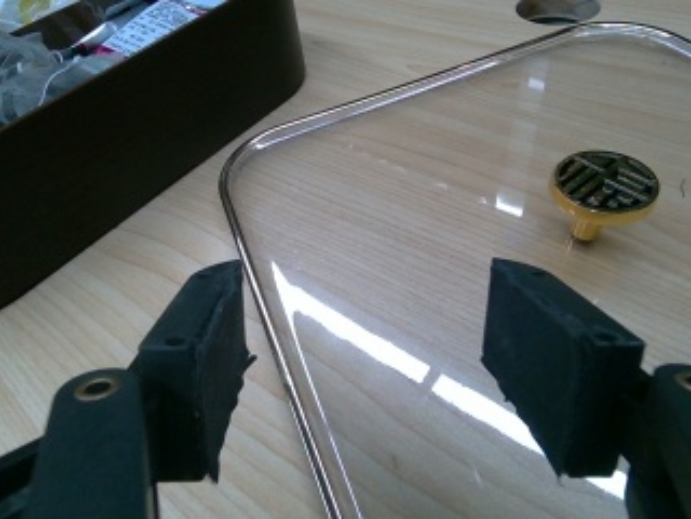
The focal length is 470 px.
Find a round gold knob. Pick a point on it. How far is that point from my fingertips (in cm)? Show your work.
Where the fingertips would meet: at (362, 286), depth: about 11.2 cm
Round gold knob: at (603, 187), depth: about 15.8 cm
Forward = object depth - fingertip depth = 15.8 - 11.2 = 4.6 cm
Right of the fingertips: about 8.5 cm
Down from the fingertips: about -3.1 cm
Distance = sqrt(forward^2 + right^2 + down^2) = sqrt(4.6^2 + 8.5^2 + (-3.1)^2) = 10.1 cm
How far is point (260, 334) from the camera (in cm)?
17.4
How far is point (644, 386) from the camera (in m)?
0.068
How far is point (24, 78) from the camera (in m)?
0.209
